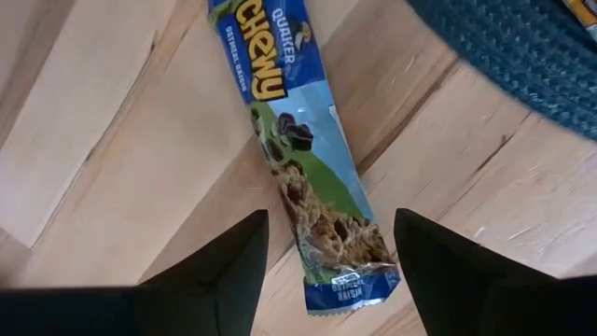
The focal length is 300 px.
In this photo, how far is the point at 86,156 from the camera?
12.9cm

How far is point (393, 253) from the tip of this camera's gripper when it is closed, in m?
0.04

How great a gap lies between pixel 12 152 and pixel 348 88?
0.15 meters

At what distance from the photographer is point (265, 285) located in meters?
0.14

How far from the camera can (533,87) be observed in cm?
10.1

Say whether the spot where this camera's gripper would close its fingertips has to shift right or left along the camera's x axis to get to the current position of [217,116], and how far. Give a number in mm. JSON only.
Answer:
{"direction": "left", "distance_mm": 43}

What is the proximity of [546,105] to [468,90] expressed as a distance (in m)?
0.03

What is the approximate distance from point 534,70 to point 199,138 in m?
0.12

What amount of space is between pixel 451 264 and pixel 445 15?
0.08 meters

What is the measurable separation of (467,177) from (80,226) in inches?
6.69

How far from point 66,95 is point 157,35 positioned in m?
0.05

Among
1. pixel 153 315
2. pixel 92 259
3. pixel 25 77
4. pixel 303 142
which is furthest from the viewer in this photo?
pixel 92 259

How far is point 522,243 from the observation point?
0.389 feet

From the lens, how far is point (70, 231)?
14.0cm

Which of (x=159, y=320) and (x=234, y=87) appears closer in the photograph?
(x=159, y=320)

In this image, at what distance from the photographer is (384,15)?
0.340 ft

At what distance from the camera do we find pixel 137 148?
0.413ft

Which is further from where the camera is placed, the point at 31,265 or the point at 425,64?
the point at 31,265

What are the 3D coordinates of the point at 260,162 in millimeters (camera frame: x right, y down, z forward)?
(-16, -2, 122)

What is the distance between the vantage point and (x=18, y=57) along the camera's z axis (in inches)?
4.73

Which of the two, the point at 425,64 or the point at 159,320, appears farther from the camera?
the point at 425,64

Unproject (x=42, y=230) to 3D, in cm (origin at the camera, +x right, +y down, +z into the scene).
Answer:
(-12.3, 2.9, 14.1)

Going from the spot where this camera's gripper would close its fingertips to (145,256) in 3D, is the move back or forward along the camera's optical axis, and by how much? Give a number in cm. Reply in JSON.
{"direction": "forward", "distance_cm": 2.9}

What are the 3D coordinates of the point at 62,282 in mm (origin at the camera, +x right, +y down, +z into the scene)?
(-118, 56, 146)

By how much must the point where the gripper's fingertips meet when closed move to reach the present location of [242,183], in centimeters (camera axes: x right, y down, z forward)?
(-3.5, -1.2, 1.6)

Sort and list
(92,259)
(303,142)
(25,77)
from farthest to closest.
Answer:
1. (92,259)
2. (25,77)
3. (303,142)

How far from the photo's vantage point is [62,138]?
0.13 metres
